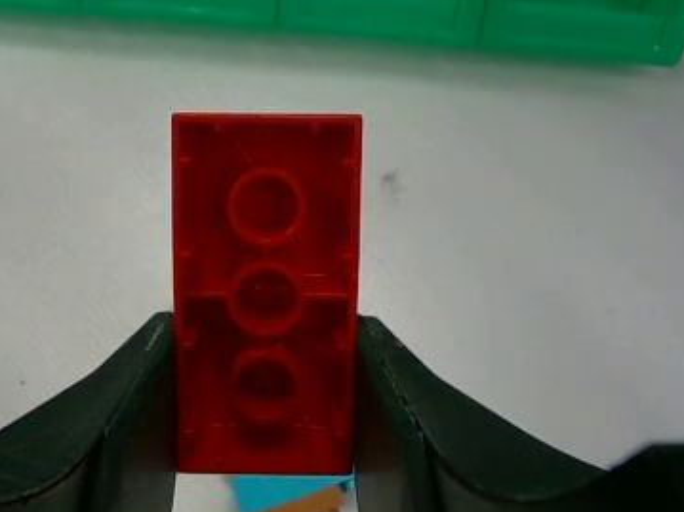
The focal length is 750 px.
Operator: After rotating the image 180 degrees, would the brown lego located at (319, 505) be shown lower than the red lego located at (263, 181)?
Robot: no
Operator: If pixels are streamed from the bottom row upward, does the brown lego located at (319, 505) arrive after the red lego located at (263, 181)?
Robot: no
